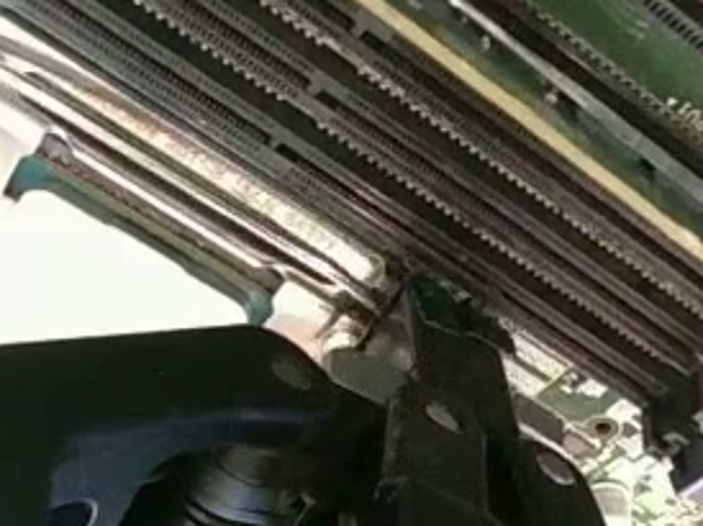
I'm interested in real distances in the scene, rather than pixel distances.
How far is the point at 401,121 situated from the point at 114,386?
0.202 ft

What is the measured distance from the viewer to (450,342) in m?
0.140

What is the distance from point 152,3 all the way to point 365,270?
0.158 feet

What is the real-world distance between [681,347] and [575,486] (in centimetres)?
4.2

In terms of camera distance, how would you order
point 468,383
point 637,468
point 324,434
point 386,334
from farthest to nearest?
point 637,468, point 386,334, point 468,383, point 324,434

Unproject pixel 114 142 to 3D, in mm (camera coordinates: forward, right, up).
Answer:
(146, -33, 17)

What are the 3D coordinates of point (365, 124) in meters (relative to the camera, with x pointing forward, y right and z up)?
(0.140, 0.002, 0.018)

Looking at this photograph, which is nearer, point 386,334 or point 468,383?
point 468,383

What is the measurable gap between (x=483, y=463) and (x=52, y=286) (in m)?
0.079

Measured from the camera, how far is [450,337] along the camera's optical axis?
0.142 meters

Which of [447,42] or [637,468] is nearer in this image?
[447,42]

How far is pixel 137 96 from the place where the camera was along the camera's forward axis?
14.3cm

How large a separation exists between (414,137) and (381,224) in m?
0.015

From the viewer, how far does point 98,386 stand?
0.092m

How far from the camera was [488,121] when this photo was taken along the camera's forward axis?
136 mm

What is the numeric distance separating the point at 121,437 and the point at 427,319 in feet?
0.208

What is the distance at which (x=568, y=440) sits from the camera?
17.2 centimetres

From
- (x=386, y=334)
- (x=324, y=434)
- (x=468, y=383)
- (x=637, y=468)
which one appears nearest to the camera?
(x=324, y=434)

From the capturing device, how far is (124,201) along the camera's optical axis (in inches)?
5.94

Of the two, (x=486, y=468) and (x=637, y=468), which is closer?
(x=486, y=468)

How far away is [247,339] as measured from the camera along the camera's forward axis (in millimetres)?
110

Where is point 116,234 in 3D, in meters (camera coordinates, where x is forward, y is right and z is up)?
(0.151, -0.034, 0.004)

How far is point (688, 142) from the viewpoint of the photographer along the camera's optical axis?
137 mm
